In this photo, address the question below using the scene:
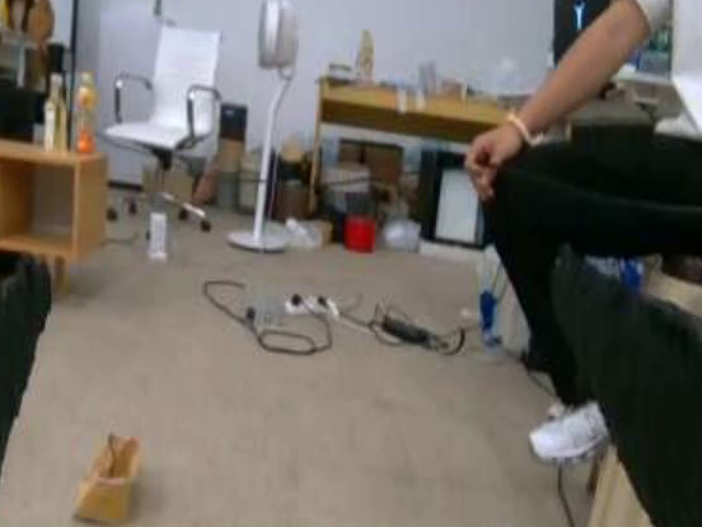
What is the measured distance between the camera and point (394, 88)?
4.103 metres

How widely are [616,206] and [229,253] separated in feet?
6.960

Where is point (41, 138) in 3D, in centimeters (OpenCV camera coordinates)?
(-109.7, -33.8, 206.5)

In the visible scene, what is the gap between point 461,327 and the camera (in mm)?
2616

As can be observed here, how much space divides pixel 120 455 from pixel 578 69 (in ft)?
3.514

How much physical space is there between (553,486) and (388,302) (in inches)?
53.30

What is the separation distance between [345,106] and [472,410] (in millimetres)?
2580

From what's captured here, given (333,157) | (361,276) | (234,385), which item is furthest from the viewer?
(333,157)

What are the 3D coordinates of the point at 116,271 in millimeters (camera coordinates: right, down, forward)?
(-965, 23, 2438)

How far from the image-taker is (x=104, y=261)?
2.556m

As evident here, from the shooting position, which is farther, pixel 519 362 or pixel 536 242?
pixel 519 362

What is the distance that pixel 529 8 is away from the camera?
4.816 meters

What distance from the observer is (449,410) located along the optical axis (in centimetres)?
180.1

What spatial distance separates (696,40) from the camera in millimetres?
1294

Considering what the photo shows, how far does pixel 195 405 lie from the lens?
1504 millimetres

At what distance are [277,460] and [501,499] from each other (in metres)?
0.490

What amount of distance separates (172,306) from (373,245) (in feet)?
6.388

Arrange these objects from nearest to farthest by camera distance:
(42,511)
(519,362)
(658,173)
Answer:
1. (42,511)
2. (658,173)
3. (519,362)

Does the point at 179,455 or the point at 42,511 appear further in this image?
the point at 179,455

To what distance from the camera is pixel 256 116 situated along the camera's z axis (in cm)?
467.0

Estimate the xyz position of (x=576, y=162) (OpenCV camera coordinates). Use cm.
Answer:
(44.3, -15.1, 131.5)

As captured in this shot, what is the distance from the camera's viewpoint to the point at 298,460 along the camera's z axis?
1.367m

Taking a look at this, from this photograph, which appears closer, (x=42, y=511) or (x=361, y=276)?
(x=42, y=511)
